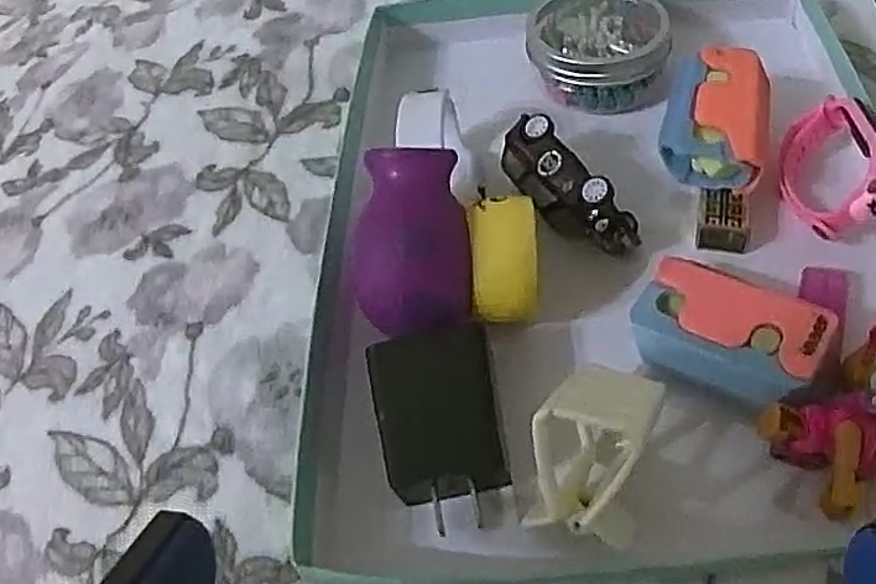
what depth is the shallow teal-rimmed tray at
10.0 inches
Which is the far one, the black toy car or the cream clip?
The black toy car
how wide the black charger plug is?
1.5 inches
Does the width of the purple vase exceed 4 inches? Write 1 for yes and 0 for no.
0
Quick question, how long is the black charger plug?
2.2 inches
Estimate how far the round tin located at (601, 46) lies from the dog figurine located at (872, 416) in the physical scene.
8.2 inches
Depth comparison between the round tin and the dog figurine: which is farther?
The round tin
